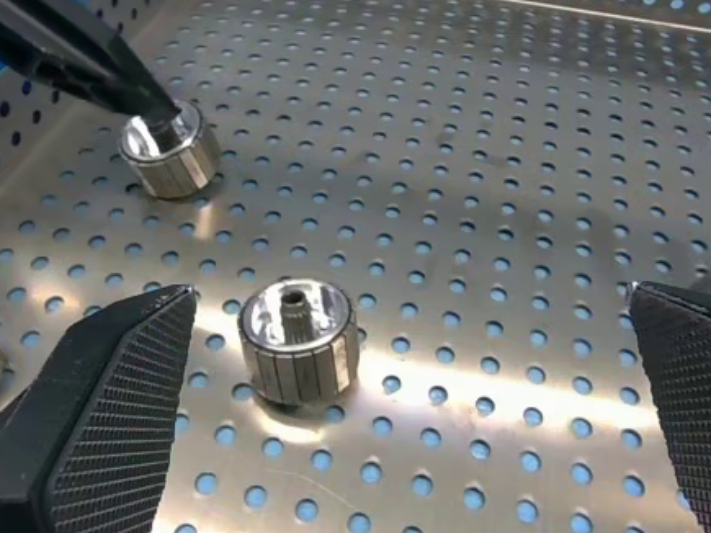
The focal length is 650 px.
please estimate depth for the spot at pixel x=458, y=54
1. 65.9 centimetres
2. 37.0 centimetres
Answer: 2.
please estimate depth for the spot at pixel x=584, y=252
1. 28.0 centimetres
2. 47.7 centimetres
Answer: 1.
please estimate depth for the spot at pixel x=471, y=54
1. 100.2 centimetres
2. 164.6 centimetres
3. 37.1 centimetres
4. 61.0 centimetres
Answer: 3.
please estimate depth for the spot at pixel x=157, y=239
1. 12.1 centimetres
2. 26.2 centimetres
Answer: 2.
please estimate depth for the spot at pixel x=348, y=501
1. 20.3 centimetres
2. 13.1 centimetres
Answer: 1.
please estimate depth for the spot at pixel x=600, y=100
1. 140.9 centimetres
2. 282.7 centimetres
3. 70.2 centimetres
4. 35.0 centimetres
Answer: 4.
